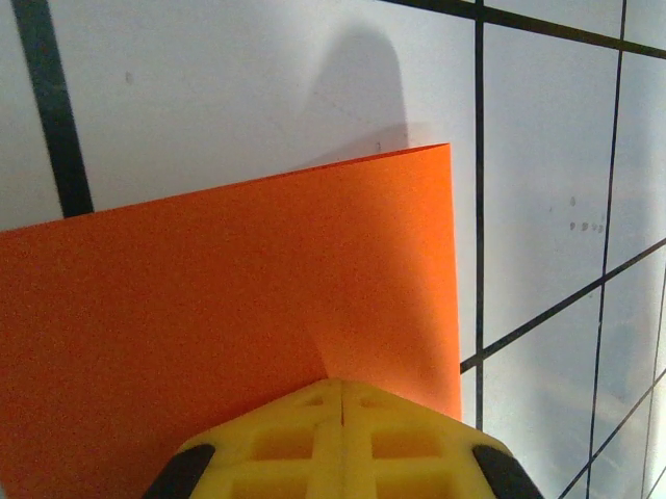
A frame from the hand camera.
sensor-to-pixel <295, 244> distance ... 0.078 m
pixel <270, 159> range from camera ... 0.076 m
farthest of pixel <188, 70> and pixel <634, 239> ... pixel <634, 239>
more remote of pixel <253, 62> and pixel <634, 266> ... pixel <634, 266>
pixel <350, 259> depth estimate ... 0.087 m
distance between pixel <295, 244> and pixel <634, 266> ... 0.214 m
